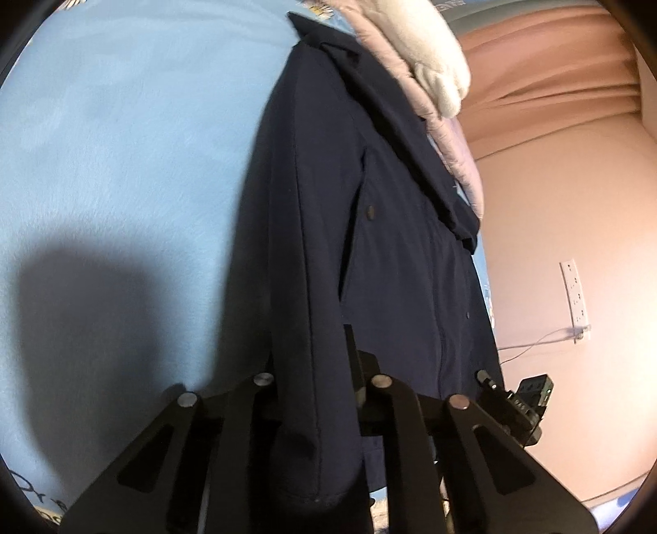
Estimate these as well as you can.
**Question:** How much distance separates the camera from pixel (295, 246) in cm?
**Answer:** 9.2 cm

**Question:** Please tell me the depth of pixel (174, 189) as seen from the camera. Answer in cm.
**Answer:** 8.3 cm

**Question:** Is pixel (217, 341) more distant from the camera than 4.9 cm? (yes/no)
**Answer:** Yes

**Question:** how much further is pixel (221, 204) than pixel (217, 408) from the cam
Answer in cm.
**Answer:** 3.2 cm

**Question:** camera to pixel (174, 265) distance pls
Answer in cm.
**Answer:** 7.8 cm

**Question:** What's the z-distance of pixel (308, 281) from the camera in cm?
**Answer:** 8.7 cm

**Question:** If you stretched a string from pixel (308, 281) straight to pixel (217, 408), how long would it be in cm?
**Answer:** 5.4 cm

